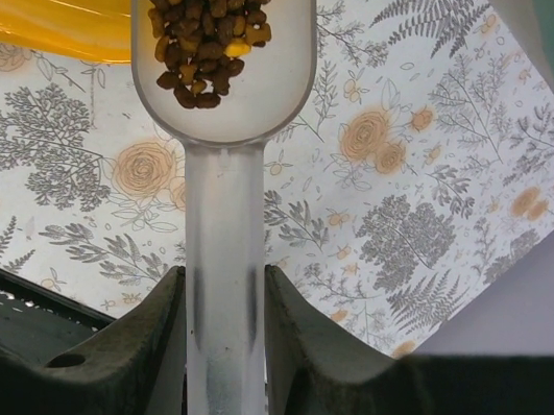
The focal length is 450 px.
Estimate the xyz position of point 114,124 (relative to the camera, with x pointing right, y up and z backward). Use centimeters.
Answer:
(-9.5, 4.8, -25.5)

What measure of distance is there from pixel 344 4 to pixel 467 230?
320mm

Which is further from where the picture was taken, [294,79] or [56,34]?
[56,34]

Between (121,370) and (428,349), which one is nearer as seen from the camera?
(121,370)

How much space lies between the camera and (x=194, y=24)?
10.8 centimetres

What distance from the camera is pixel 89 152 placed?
0.840 ft

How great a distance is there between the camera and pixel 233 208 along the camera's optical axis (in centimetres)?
12.5

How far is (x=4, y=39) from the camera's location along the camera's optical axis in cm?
19.9

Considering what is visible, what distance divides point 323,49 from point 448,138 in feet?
0.548

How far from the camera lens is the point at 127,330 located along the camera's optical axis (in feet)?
0.284

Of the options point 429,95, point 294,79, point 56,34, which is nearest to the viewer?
point 294,79

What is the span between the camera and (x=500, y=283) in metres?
0.631

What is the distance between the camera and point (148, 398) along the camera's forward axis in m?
0.066

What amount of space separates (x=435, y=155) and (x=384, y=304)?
18.8 centimetres

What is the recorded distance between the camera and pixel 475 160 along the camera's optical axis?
0.448m

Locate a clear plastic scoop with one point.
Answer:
(224, 224)

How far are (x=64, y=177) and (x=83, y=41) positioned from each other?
0.274 feet

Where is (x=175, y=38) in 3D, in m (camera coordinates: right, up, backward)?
(-0.025, 0.042, -0.111)
